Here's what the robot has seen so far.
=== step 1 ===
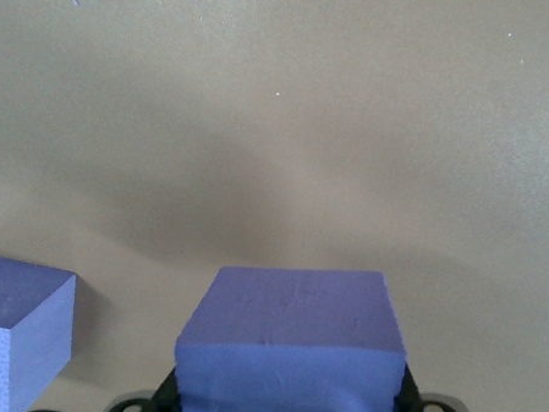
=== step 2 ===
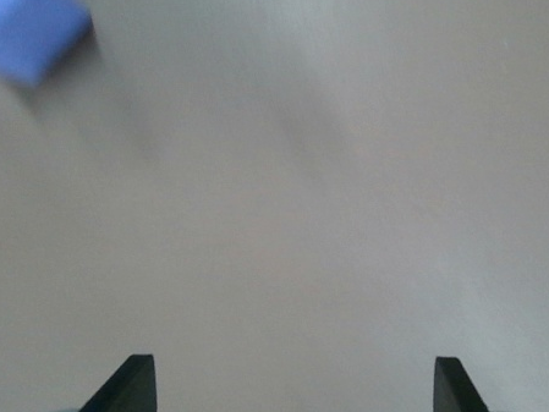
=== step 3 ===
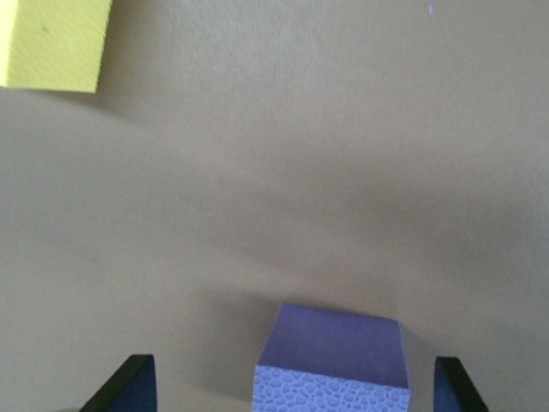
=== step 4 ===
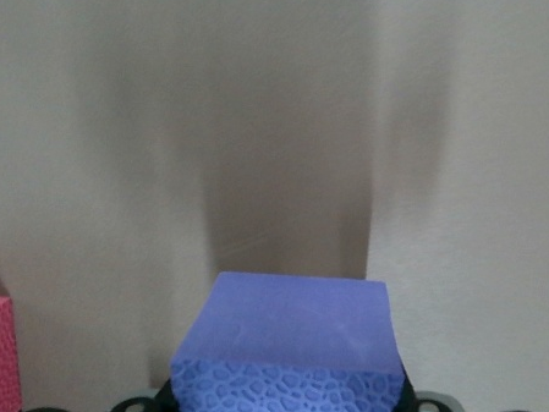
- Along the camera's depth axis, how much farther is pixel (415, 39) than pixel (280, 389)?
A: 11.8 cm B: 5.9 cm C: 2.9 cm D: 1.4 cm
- B
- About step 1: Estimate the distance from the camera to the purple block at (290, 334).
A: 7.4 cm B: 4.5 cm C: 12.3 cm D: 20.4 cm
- C
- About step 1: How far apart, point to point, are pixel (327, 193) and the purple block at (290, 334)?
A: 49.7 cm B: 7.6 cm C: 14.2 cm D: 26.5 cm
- C
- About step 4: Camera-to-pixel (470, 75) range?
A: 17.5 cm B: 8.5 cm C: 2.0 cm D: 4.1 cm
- A
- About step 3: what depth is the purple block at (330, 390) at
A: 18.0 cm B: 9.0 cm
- A
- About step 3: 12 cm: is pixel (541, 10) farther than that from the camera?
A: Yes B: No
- A
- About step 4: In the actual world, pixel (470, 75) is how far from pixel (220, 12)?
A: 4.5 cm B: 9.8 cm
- B
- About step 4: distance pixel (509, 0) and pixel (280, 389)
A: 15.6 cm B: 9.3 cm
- A
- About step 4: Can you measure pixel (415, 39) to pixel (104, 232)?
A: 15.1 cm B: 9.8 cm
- A
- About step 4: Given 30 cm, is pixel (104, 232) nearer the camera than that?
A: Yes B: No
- A
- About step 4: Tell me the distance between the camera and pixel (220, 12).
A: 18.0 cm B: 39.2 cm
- A
